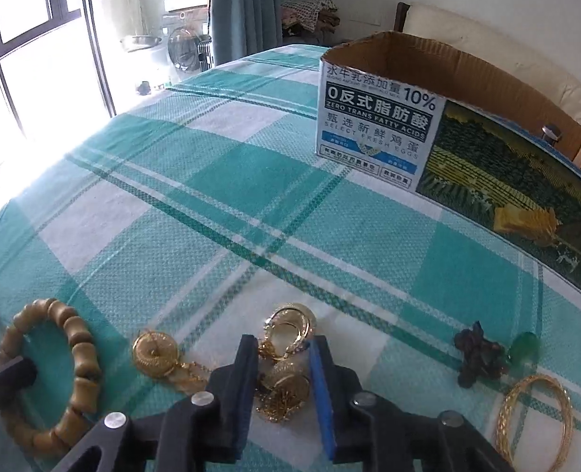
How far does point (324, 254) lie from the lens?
0.532ft

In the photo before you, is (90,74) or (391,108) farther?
(90,74)

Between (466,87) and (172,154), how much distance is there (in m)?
0.333

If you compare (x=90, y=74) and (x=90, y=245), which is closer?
(x=90, y=245)

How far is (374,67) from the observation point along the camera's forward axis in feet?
0.938

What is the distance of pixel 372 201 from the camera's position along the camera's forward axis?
0.640 ft

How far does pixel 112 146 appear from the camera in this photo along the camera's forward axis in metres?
0.249

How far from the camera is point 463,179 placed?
0.171 meters

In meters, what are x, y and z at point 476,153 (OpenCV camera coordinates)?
(0.119, -0.057, 0.154)

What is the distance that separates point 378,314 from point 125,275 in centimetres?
14.2

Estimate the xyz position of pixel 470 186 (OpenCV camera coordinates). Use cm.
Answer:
(12.4, -3.7, 17.1)

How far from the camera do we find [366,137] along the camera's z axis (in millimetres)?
196

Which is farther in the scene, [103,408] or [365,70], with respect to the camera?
[365,70]

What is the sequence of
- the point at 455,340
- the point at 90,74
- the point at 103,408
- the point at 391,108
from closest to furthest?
the point at 103,408, the point at 455,340, the point at 391,108, the point at 90,74

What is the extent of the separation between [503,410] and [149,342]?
0.583ft

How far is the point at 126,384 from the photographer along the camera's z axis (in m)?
0.106

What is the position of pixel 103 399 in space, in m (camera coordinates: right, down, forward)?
(-0.088, 0.075, 0.099)

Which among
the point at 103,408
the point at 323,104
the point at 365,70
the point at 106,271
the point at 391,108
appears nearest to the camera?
the point at 103,408

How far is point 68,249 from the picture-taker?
159 millimetres

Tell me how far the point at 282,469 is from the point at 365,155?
0.202 m

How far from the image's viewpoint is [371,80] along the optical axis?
164 mm

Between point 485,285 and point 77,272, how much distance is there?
25.8cm

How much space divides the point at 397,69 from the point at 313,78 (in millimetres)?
123
